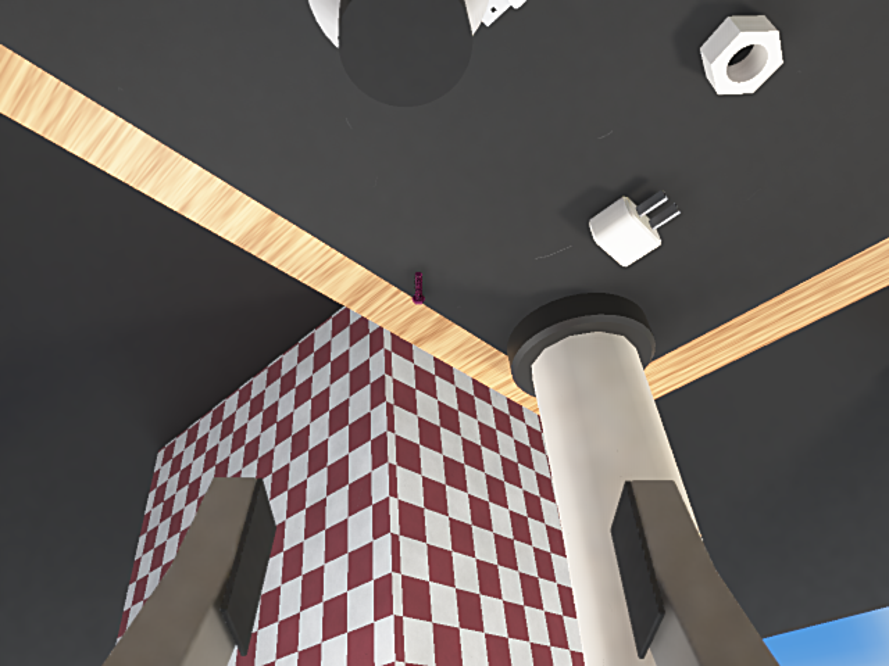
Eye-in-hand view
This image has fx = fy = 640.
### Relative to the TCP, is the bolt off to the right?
no

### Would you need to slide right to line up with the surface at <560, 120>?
yes

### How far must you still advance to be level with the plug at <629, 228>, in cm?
20.0

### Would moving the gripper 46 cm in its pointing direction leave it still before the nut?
no

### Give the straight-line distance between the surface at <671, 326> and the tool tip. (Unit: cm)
32.0

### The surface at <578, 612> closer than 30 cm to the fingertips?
yes

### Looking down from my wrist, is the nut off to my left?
no

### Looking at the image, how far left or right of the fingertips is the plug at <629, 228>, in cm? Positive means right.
9.0

